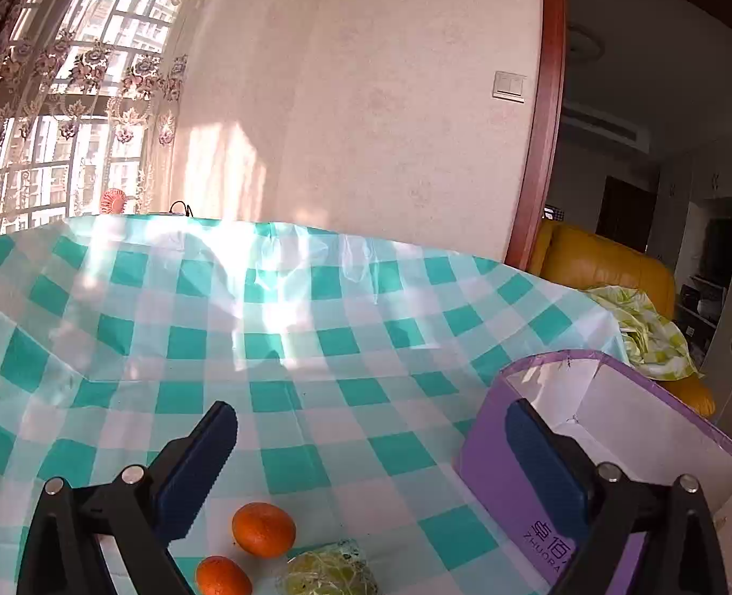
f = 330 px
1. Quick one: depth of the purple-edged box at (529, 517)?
Depth: 19.4 cm.
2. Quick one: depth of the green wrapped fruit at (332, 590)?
Depth: 13.8 cm.
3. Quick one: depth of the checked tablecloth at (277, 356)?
Depth: 45.2 cm.
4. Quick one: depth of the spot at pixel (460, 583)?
Depth: 17.3 cm.
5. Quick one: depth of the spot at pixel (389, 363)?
Depth: 48.5 cm.
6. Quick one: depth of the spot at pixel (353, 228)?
Depth: 100.2 cm.
